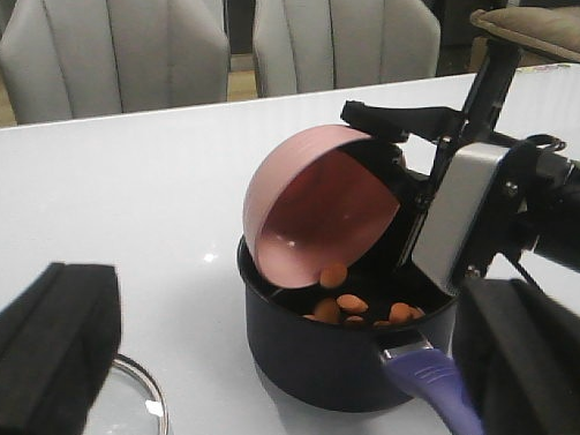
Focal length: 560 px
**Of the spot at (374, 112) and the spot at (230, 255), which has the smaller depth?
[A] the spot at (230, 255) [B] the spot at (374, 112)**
[B]

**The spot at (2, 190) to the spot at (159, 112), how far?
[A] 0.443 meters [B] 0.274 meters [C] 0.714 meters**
[B]

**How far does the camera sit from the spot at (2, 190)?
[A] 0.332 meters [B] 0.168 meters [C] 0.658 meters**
[C]

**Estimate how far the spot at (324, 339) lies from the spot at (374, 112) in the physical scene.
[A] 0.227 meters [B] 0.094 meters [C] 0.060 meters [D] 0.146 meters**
[D]

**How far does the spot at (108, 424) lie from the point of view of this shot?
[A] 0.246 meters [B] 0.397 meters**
[B]

